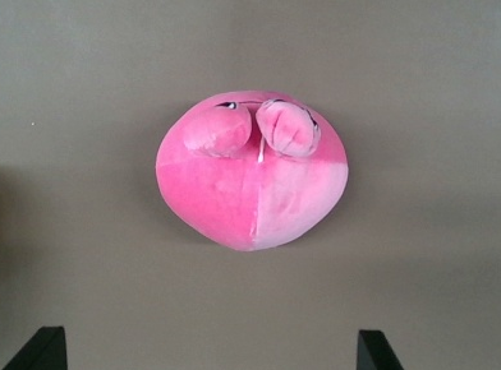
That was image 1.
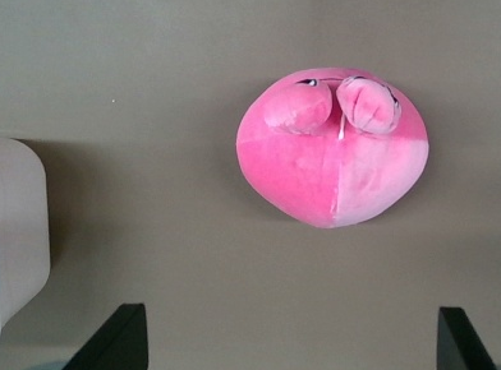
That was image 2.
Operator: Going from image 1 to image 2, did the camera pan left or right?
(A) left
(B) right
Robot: A
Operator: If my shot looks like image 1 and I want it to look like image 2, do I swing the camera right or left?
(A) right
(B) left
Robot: B
